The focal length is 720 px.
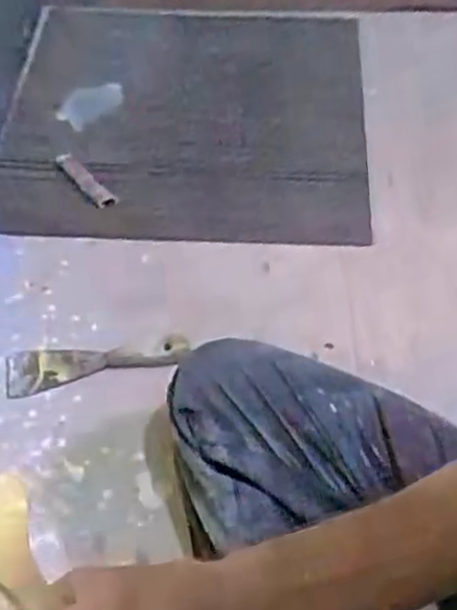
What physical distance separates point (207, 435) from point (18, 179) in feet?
1.610

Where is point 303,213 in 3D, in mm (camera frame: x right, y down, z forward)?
(122, -144, 1158)

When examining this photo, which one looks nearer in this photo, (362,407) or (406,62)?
(362,407)

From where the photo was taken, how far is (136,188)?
0.980 metres

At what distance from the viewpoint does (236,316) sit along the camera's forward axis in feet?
2.697

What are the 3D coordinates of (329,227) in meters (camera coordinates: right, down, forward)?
(0.168, -0.125, 1.184)

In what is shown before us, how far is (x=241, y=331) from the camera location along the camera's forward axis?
0.812 m

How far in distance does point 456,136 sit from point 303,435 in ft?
2.913

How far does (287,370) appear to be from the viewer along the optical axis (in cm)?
63.5

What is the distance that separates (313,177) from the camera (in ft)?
3.741

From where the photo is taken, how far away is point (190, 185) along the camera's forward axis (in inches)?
42.06

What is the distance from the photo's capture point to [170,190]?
1.026m

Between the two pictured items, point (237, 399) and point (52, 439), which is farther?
point (52, 439)

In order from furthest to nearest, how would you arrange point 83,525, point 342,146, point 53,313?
point 342,146
point 53,313
point 83,525

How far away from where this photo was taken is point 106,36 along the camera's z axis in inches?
43.69

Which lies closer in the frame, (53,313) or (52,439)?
(52,439)

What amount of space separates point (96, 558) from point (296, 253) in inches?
16.60

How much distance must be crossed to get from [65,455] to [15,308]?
0.202m

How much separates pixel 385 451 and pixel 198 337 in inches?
11.69

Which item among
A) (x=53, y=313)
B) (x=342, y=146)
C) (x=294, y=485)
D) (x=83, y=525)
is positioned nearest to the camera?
(x=294, y=485)

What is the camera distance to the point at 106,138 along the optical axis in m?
1.030

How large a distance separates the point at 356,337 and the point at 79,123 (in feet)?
1.623

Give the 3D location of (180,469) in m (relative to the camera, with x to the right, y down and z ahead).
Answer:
(-0.041, 0.144, 0.623)
